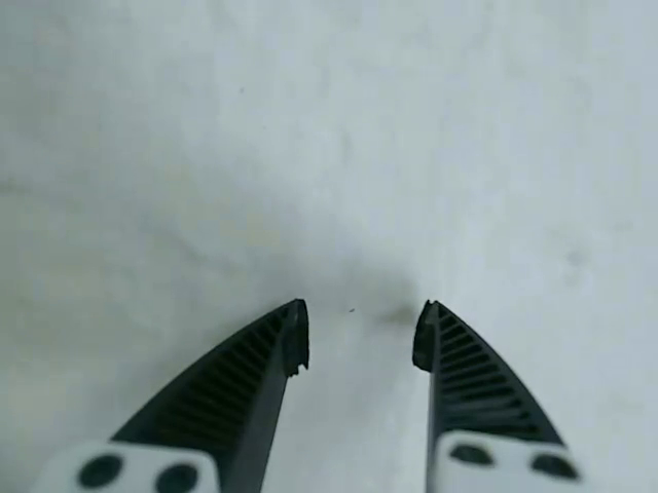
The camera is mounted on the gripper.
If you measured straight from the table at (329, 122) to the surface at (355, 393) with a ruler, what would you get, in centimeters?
About 8.7 cm.
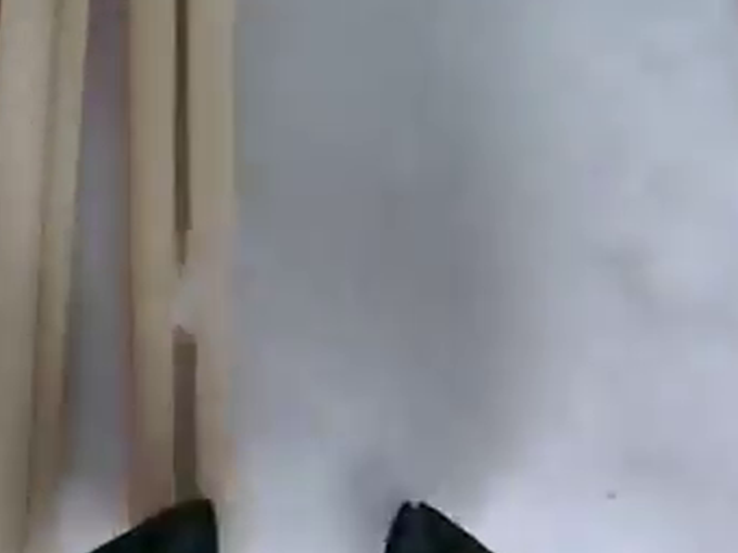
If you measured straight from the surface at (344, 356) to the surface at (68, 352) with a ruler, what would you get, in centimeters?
About 3.5 cm.
